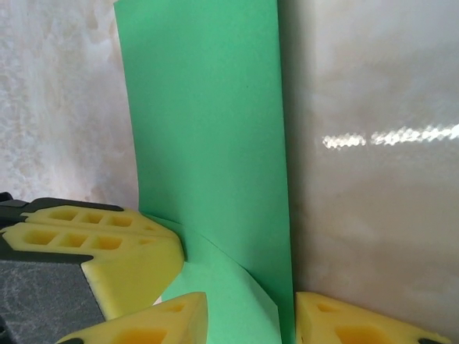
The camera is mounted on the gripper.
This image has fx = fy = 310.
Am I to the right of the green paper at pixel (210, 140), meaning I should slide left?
yes
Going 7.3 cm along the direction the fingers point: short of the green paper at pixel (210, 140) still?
no
